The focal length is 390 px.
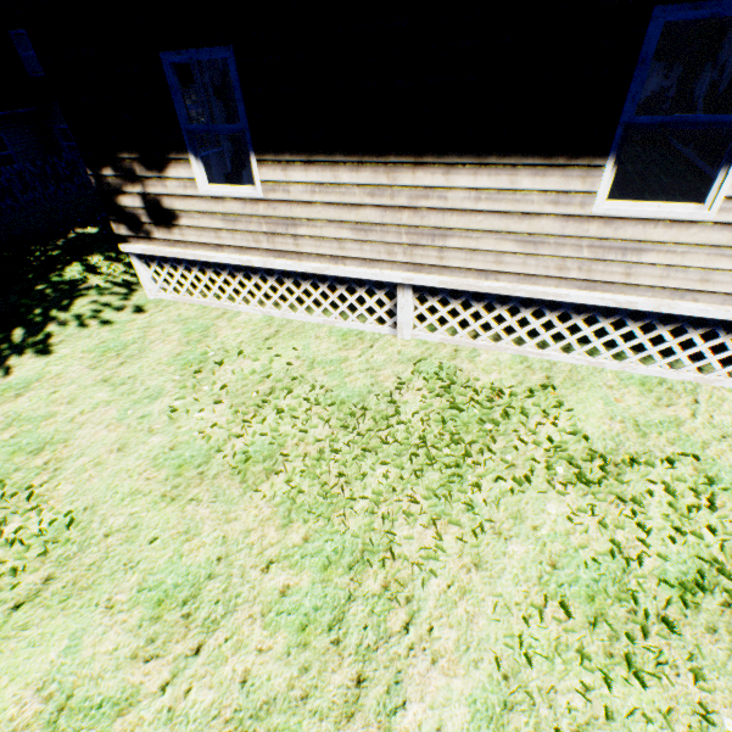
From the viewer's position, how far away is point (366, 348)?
576 cm

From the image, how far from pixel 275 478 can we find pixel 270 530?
0.58m

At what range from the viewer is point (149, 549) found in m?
3.50

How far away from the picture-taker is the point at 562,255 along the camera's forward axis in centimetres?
445

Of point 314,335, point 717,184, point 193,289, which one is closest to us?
point 717,184

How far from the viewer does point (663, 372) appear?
4.96m

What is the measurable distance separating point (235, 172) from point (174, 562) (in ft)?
27.4

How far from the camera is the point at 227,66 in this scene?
317 inches

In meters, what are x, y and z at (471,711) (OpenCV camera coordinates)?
(0.69, 2.26, 2.58)

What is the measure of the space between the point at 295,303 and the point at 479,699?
208 inches

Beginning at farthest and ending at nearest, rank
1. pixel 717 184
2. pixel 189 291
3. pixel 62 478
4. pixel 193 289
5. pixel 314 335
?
pixel 189 291 → pixel 193 289 → pixel 314 335 → pixel 62 478 → pixel 717 184

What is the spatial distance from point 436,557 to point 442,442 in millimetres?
1224

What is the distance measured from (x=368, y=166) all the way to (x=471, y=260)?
5.46 feet

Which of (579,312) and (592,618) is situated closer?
(592,618)

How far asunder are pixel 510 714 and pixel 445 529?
1.28 metres

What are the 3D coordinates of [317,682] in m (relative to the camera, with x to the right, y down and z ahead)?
(-0.34, 2.21, 2.72)

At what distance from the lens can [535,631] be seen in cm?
292

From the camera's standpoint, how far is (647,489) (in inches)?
148

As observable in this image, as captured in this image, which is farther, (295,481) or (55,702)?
(295,481)

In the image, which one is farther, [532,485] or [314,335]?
[314,335]

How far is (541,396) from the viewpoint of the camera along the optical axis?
4.83 meters

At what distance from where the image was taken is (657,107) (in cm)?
1080

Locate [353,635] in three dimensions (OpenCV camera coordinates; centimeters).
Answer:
(-9, 202, 294)
